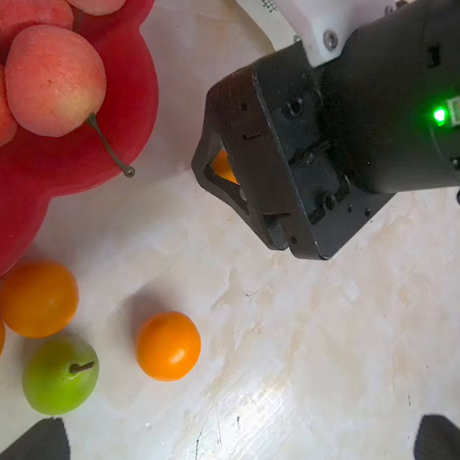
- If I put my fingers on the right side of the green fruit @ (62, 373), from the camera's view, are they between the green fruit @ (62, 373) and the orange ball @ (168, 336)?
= yes
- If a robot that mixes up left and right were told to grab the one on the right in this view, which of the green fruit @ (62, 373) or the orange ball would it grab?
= the green fruit
